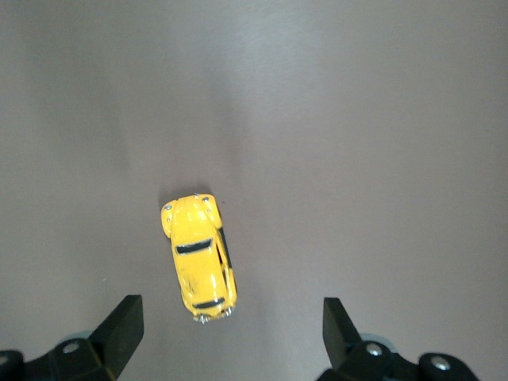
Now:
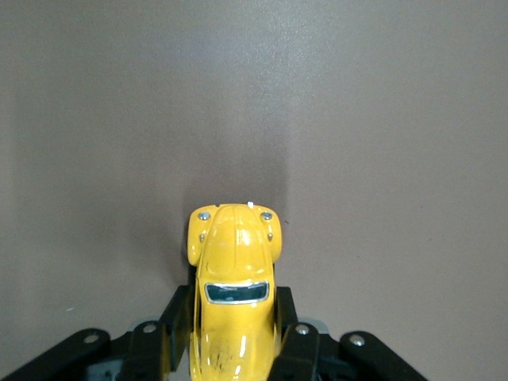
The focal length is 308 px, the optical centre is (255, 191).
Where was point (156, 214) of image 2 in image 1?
[141, 214]
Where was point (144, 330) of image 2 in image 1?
on the gripper
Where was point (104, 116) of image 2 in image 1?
[98, 162]
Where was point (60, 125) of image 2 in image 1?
[75, 173]
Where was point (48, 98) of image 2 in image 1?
[65, 159]
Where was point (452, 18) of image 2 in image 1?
[305, 45]
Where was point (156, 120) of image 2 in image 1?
[128, 158]
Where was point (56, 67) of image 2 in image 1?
[66, 141]
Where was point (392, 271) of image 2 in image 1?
[304, 221]
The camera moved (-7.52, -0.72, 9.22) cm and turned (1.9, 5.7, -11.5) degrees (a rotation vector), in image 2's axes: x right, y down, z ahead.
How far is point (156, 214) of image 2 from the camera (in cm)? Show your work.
Same point in image 1: (141, 214)
Lens distortion: small
With the camera's turn undone = (141, 214) rotated by (-1.9, -5.7, 11.5) degrees = (101, 198)
Disparity in x = 101 - 156 = -55 px
Pixels from centre = 101 - 255 = -154 px
Depth = (focal length * move right - pixels from centre * move ahead) / disparity = (308 * (-7.52) - (-154) * 9.22) / (-55) = (-2316.16 - (-1419.88)) / (-55) = -896.28 / (-55) = 16.3 cm
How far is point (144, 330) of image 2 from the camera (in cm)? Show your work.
Same point in image 1: it moves with the camera, so can't triangulate
Estimated depth ~ 11.4 cm
